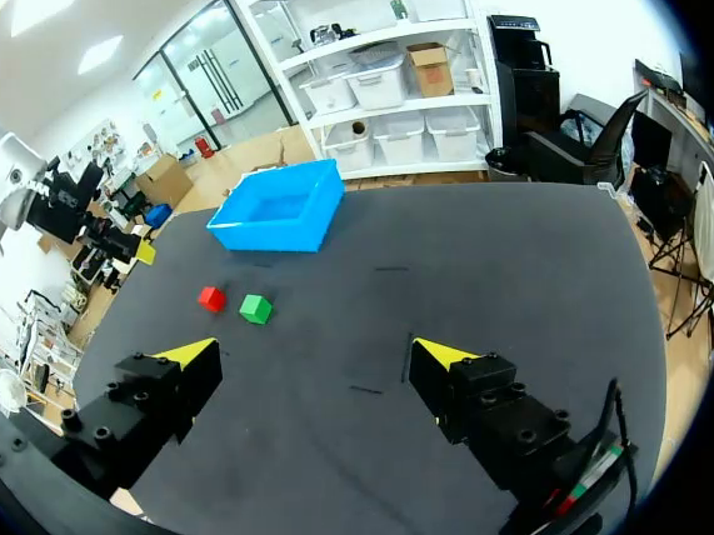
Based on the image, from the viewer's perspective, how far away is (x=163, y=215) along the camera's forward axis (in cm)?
246.7

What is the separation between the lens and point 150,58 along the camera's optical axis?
7.278 feet

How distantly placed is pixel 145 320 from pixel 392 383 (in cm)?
52.1

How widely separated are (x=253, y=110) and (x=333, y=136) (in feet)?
7.782

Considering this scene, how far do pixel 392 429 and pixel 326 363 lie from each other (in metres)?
0.109

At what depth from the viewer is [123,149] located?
288.7 cm

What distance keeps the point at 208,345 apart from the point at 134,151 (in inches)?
206.66

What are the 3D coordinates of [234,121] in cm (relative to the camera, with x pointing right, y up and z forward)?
(-178.1, 217.0, 319.4)

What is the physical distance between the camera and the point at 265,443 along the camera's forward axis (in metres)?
0.240

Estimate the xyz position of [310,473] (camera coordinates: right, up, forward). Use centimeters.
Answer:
(-3.9, -21.4, 20.9)

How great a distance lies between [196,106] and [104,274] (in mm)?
2863

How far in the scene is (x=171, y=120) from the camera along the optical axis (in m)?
3.200

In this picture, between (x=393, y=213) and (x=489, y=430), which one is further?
(x=393, y=213)

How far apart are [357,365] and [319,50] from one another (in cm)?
142.6

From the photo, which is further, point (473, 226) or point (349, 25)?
point (349, 25)

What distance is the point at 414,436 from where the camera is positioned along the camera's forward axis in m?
0.213

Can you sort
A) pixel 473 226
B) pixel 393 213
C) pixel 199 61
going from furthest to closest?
pixel 199 61 → pixel 393 213 → pixel 473 226

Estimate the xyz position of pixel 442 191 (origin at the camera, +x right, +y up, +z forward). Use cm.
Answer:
(14.5, 12.4, 41.7)

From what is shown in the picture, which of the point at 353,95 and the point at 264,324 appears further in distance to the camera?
the point at 353,95

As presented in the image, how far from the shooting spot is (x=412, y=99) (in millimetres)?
1140

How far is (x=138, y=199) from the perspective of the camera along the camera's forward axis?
279.2 centimetres

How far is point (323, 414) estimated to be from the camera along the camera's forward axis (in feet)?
0.825

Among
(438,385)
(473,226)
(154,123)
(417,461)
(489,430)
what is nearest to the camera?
(489,430)
